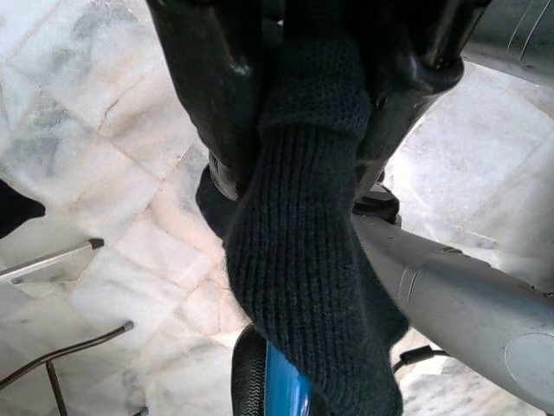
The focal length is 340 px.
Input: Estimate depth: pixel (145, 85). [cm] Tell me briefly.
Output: Approximately 79.1 cm.
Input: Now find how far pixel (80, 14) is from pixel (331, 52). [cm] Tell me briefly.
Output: That's roughly 89.1 cm.
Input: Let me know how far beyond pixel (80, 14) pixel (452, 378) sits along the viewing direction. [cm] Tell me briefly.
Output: I'd say 42.6 cm.
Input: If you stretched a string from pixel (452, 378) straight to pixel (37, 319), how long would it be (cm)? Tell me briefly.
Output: ~136.0 cm
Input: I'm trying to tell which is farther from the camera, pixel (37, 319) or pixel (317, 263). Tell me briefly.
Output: Probably pixel (37, 319).
